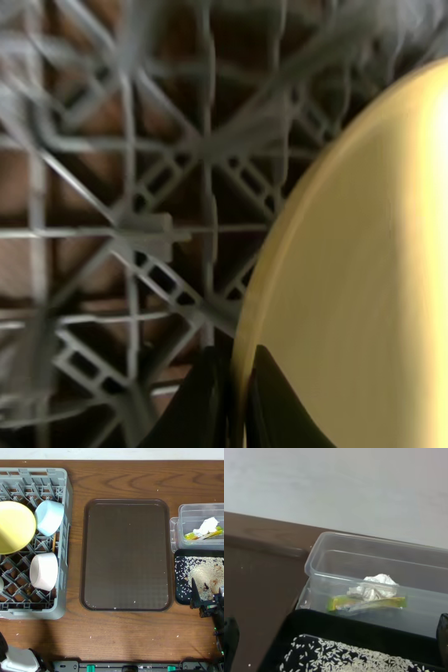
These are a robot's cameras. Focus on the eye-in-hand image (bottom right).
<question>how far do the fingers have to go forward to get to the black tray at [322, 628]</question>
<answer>13.2 cm forward.</answer>
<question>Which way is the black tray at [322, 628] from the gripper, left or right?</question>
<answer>Left.</answer>
